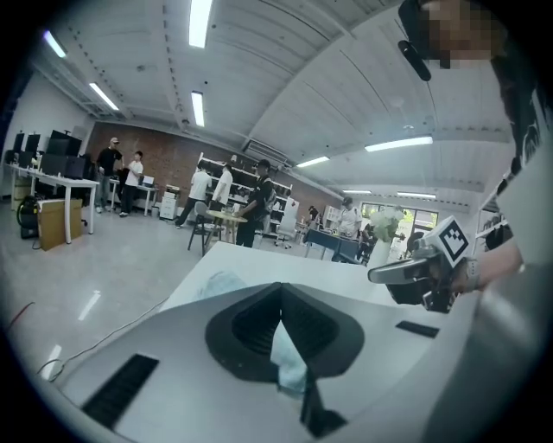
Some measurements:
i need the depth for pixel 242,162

~3.920 m.

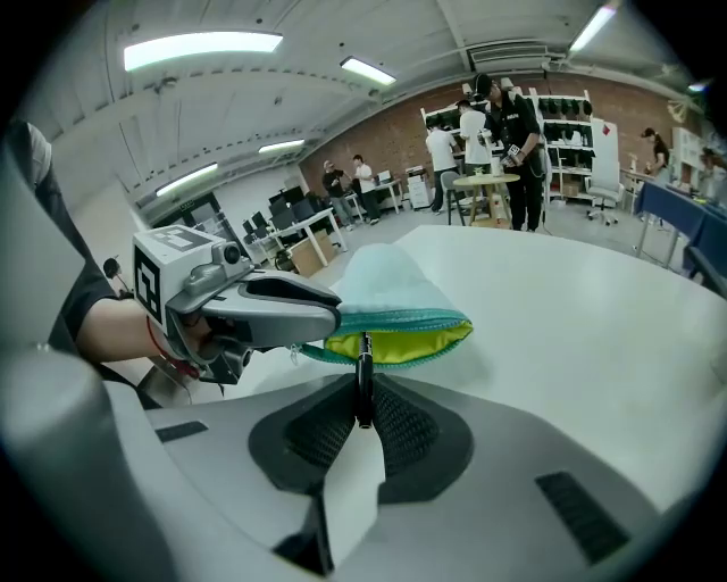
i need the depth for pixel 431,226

~0.457 m.

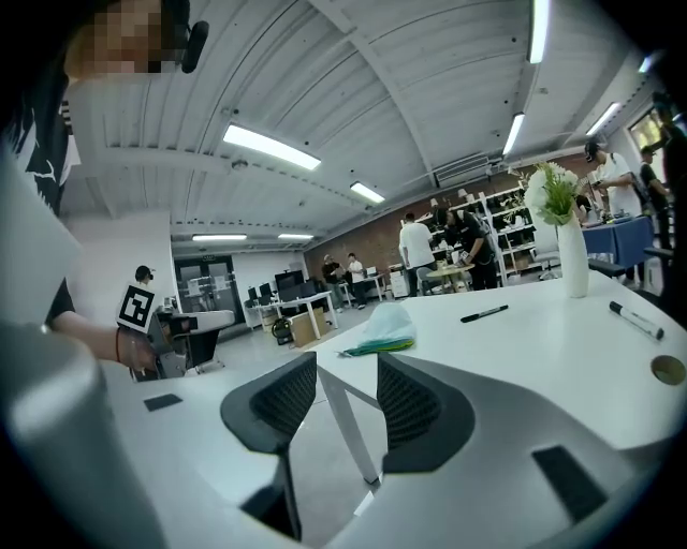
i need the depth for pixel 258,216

~3.502 m.

